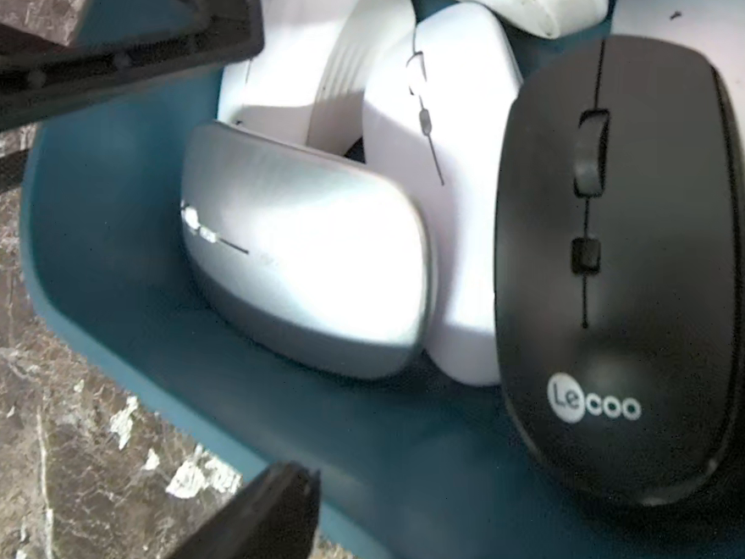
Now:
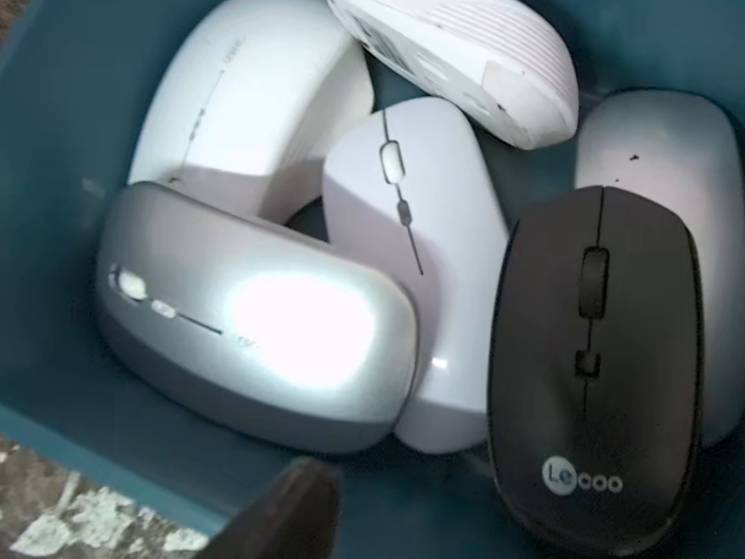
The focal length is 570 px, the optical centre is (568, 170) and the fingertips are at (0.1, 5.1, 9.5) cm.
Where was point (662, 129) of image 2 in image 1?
out of view
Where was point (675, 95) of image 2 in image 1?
out of view
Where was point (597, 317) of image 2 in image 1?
[596, 196]
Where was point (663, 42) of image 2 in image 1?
out of view
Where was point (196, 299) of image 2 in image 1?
[230, 221]
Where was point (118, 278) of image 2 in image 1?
[185, 213]
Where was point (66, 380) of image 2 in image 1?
[157, 318]
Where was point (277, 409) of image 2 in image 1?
[306, 331]
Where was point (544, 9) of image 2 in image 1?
out of view
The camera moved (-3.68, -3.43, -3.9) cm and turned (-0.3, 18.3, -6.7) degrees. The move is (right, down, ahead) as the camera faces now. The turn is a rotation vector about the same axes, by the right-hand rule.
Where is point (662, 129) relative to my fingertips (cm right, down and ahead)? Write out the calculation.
Same point in image 1: out of view, so can't triangulate
Depth by eye ≈ 19.4 cm
Right of the camera = (x − centre x) × depth ÷ focal length = (662 − 568) × 19.4 ÷ 570 = 3.2 cm
Down from the camera = (y − centre y) × depth ÷ focal length = (129 − 170) × 19.4 ÷ 570 = -1.4 cm
From the fingertips = (right, down, depth) − fingertips = (3.2, -1.4, 19.4) − (0.1, 5.1, 9.5) = (3.1, -6.5, 9.9) cm
Between the fingers? no
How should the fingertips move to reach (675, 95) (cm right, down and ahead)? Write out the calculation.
Same point in image 1: out of view, so can't triangulate
Depth by eye ≈ 20.2 cm
Right of the camera ≈ 3.8 cm
Down from the camera ≈ -2.5 cm
From the fingertips = (right, down, depth) − fingertips = (3.8, -2.5, 20.2) − (0.1, 5.1, 9.5) = (3.7, -7.6, 10.7) cm
Between the fingers? no
